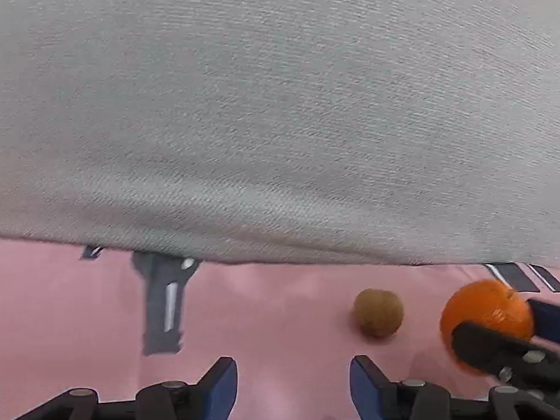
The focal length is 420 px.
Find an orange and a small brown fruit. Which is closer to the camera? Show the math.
Orange: at (491, 305), depth ≈ 16.9 cm
Small brown fruit: at (378, 310), depth ≈ 21.5 cm
Compare the depths: 16.9 < 21.5
Answer: orange
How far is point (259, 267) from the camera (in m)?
0.260
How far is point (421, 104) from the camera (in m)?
0.240
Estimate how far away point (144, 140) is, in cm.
21.8
